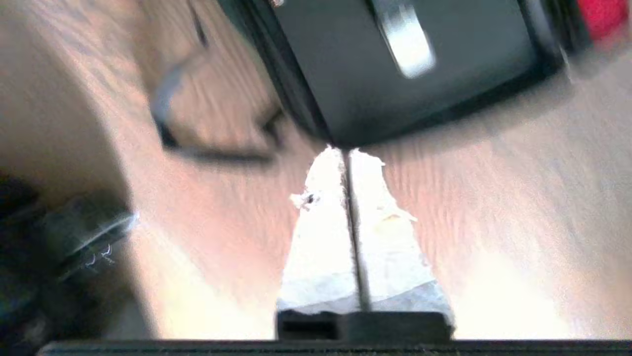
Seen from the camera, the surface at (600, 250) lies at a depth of 406 millimeters.
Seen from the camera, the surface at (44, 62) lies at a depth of 451 millimeters.
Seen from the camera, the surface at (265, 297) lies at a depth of 482 millimeters.
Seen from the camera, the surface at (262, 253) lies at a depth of 468 millimeters.
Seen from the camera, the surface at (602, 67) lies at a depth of 365 millimeters.
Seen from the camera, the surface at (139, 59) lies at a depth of 432 millimeters.
